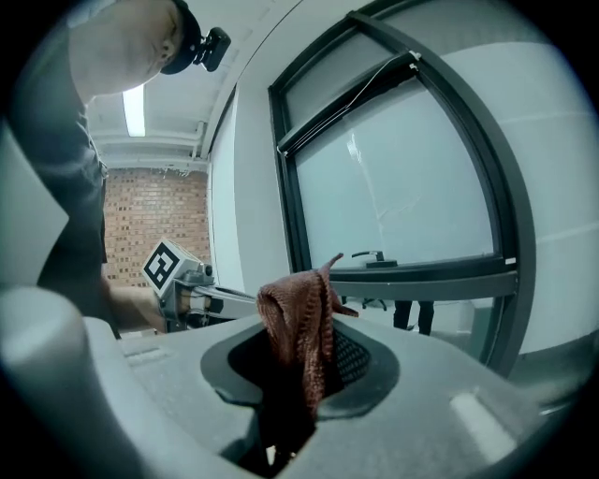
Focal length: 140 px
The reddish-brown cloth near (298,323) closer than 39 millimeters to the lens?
No.
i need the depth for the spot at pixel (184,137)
Around 1147 millimeters.
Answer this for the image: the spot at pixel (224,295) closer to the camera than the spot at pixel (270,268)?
Yes.
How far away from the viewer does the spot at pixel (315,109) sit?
Around 588 millimeters.
